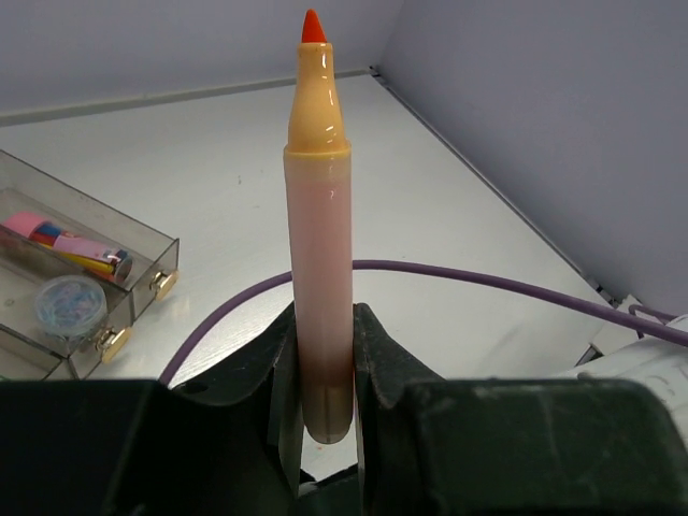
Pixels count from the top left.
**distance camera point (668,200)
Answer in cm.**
67.3

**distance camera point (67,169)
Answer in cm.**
52.8

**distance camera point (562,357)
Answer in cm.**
62.5

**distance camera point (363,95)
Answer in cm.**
87.2

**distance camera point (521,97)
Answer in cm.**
78.2

